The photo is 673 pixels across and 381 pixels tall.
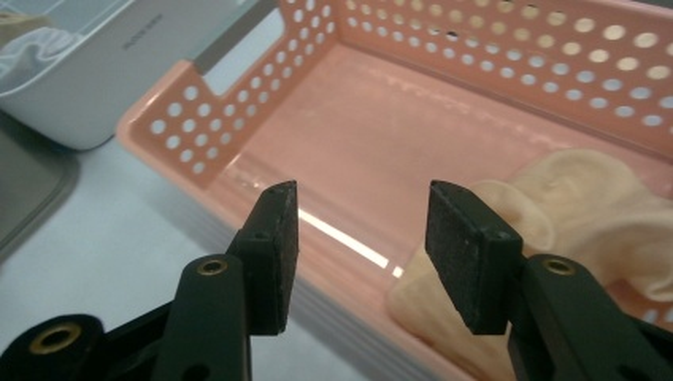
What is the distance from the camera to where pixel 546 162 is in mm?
211

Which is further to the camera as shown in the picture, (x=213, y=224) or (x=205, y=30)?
(x=205, y=30)

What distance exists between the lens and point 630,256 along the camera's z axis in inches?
6.40

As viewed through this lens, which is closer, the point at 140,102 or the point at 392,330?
the point at 392,330

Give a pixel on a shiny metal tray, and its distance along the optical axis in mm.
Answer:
[24, 183], 298 mm

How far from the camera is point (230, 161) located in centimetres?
27.3

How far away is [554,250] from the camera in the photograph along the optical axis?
0.18 meters

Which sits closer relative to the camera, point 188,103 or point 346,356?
point 346,356

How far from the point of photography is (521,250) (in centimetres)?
7.1

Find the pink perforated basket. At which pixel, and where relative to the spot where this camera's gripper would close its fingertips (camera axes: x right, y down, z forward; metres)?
[381, 119], offset (0.028, -0.062, 0.160)

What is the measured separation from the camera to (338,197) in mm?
246

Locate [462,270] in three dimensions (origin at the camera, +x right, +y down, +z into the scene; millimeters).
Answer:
(30, 19, 81)

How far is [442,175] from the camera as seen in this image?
0.24 metres

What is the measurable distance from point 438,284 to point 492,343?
0.111 ft

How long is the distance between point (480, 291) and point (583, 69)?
0.21 metres

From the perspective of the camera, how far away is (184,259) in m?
0.24

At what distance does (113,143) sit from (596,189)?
14.69 inches

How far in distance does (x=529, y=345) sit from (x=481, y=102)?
232mm

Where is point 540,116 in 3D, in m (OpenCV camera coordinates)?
(0.149, -0.054, 0.250)
